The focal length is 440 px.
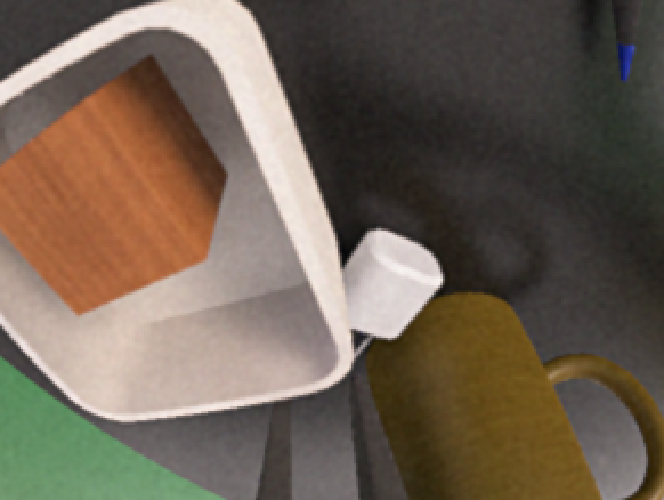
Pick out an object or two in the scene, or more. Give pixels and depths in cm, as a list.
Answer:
- mug (505, 457): 10.2 cm
- charger (386, 286): 12.3 cm
- block (110, 192): 7.4 cm
- tray (192, 316): 14.4 cm

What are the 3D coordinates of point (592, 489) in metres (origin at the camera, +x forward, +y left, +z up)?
(0.095, -0.074, -0.068)

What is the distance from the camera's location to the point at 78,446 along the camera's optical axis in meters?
1.51

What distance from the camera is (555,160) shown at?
126mm

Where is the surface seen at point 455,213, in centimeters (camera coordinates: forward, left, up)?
(13.4, -3.9, 1.1)

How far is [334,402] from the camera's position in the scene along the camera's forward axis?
18.9cm

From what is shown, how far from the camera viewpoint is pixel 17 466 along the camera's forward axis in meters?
1.70

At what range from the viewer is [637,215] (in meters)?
0.14

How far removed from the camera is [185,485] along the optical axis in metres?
1.72

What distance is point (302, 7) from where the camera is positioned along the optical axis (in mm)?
95

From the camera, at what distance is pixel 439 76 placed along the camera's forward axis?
0.11m

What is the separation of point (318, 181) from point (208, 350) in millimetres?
61
